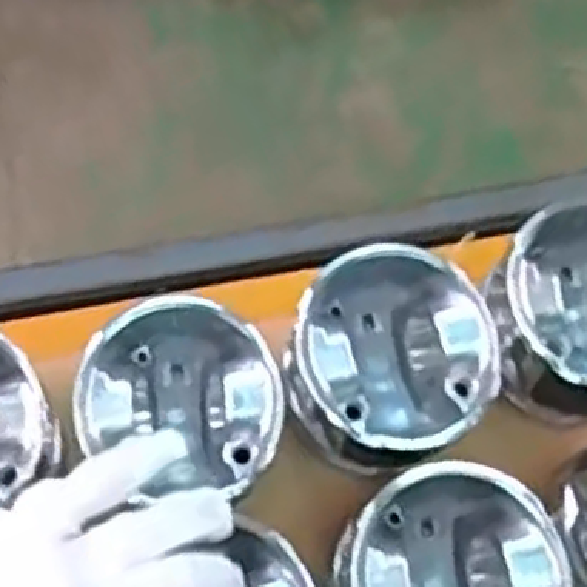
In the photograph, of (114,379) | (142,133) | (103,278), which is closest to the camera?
(114,379)

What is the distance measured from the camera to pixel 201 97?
4.627 ft

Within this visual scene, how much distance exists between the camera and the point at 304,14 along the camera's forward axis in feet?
4.709

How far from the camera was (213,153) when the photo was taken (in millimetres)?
1382

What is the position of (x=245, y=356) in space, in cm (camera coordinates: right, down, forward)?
(-2.2, 2.9, 51.8)

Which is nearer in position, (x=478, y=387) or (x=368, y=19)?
(x=478, y=387)

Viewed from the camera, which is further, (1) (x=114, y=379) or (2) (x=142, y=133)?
(2) (x=142, y=133)

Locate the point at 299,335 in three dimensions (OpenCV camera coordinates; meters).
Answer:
(0.003, 0.019, 0.522)

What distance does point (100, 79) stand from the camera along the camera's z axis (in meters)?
1.416

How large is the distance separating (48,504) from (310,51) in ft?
3.576

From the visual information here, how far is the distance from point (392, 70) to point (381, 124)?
8.2cm

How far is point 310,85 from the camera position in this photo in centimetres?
138.7

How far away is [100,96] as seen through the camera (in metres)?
1.407

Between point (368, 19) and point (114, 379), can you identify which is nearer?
point (114, 379)

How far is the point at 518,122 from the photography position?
120.7 centimetres

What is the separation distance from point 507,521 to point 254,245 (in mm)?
192

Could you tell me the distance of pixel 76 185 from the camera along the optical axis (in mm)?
1376

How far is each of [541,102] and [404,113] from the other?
0.556ft

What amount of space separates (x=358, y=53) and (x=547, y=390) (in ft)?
2.994

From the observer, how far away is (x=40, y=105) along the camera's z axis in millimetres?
1383

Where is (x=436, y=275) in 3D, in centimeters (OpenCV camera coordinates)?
(6.9, -1.0, 54.3)

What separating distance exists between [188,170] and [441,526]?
2.955ft

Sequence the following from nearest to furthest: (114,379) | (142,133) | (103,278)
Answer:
(114,379) → (103,278) → (142,133)
